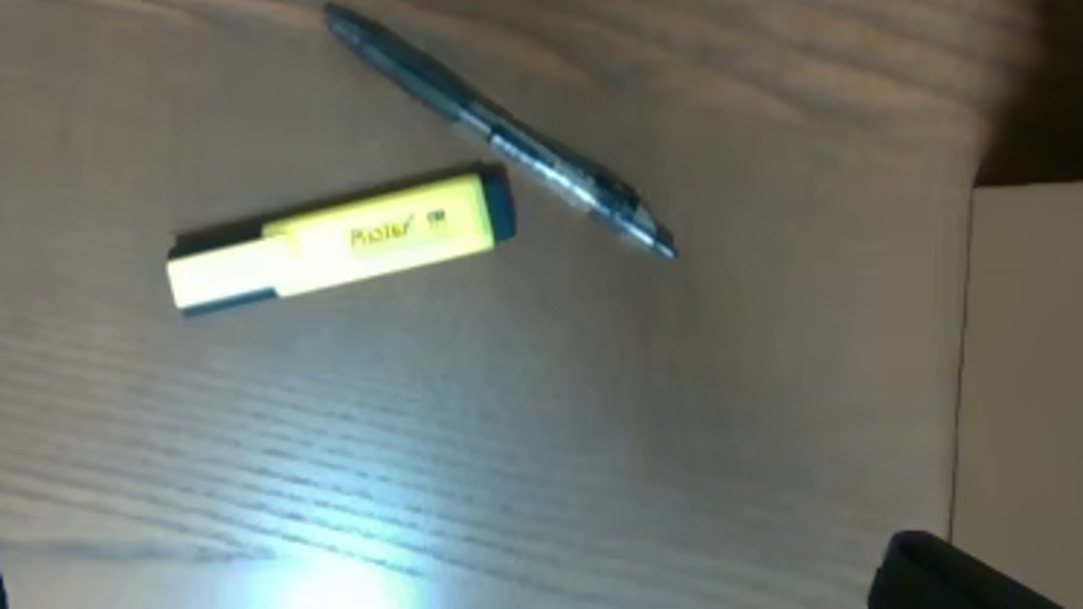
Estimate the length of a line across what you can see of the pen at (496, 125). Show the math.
True size ≈ 14.4 cm
Opposite edges: (322, 10), (671, 240)
Size in the image = √((671 − 322)² + (240 − 10)²) = 418 px
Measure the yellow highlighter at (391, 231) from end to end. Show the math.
True size ≈ 11.5 cm
Opposite edges: (173, 285), (509, 203)
Size in the image = √((509 − 173)² + (285 − 203)²) = 346 px
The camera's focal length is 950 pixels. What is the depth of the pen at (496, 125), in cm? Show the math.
Distance = focal length × true size ÷ size in the image = 950 × 14.4 ÷ 418 = 32.7 cm
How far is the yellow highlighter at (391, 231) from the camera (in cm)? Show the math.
Distance = focal length × true size ÷ size in the image = 950 × 11.5 ÷ 346 = 31.6 cm
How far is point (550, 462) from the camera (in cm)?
33.3
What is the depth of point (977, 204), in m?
0.323
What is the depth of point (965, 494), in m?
0.322
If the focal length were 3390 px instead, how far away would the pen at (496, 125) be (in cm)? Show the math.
Distance = focal length × true size ÷ size in the image = 3390 × 14.4 ÷ 418 = 116.8 cm
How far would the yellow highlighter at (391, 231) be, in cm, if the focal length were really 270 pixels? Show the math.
Distance = focal length × true size ÷ size in the image = 270 × 11.5 ÷ 346 = 9.0 cm
